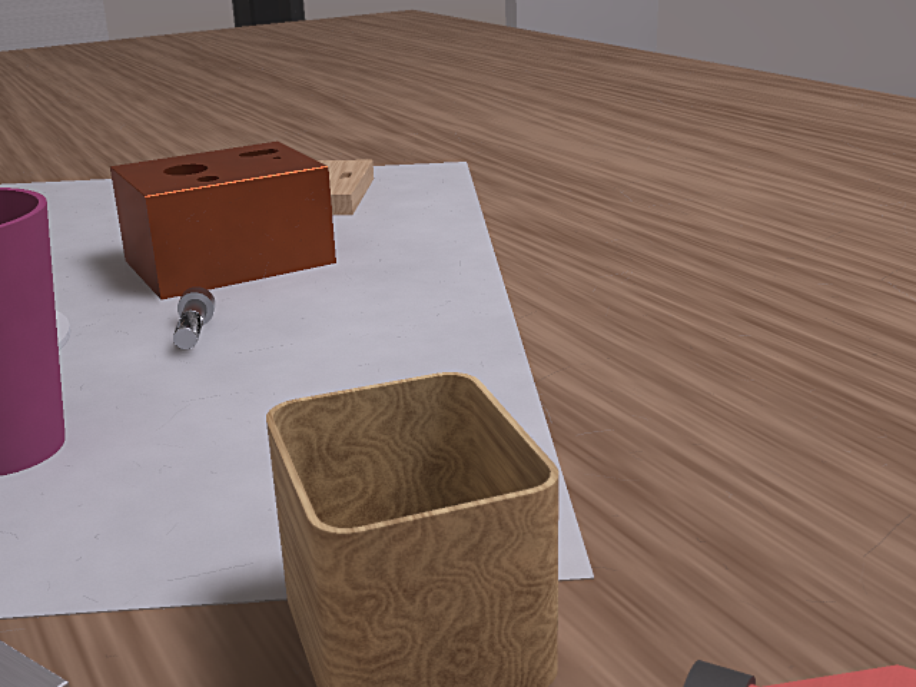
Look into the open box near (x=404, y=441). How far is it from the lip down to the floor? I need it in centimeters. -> 6.4 cm.
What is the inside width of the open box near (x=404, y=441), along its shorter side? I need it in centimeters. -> 6.4 cm.
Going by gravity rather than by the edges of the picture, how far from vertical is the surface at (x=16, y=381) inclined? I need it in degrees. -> 6°.
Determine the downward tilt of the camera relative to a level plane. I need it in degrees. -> 24°.
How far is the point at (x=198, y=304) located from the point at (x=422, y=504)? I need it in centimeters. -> 23.8 cm.
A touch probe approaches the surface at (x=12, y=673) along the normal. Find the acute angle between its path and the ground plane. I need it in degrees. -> 90°.
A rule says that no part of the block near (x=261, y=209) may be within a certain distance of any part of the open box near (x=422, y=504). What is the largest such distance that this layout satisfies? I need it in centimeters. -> 28.6 cm.
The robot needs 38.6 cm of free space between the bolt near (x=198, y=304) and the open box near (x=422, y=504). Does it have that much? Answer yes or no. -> No.
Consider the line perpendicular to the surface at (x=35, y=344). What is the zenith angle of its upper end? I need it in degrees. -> 84°.
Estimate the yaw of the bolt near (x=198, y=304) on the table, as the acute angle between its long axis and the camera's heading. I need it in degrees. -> 4°.
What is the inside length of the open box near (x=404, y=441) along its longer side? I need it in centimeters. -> 7.4 cm.
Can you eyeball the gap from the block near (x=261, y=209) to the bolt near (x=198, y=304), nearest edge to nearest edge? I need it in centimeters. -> 3.6 cm.
